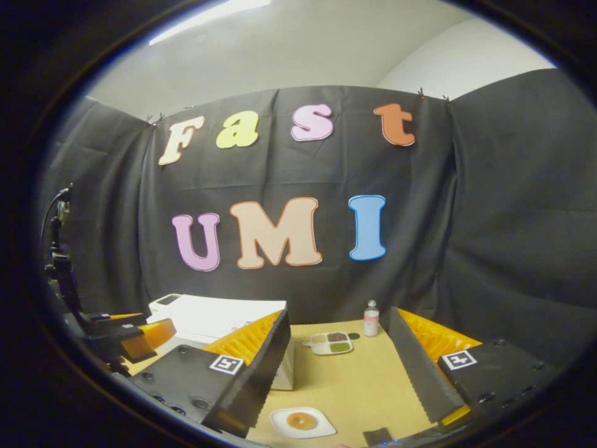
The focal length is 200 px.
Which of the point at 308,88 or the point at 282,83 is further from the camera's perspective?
the point at 282,83

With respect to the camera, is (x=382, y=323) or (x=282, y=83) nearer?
(x=382, y=323)

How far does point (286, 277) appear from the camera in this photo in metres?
0.82

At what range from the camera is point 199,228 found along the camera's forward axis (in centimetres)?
83.5

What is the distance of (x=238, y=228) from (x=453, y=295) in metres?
1.01

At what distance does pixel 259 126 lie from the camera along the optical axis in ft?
2.64

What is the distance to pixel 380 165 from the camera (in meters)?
0.77

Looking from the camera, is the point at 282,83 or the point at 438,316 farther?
the point at 282,83

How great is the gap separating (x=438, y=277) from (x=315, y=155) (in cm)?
85.4

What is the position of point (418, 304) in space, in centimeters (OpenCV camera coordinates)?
(57.4, 46.0, 77.3)

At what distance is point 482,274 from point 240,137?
1.22 m

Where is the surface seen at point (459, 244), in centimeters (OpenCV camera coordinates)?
(67.5, 9.9, 63.0)

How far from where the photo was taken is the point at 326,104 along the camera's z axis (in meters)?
0.78

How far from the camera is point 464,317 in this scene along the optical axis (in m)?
0.52

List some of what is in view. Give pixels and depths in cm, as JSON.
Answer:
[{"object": "oven", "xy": [212, 317], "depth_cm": 49.9}, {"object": "bottle", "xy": [370, 319], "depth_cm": 64.0}]

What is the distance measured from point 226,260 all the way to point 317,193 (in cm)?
51.6

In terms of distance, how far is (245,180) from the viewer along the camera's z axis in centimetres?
81.7

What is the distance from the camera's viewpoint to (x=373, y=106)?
2.510 ft
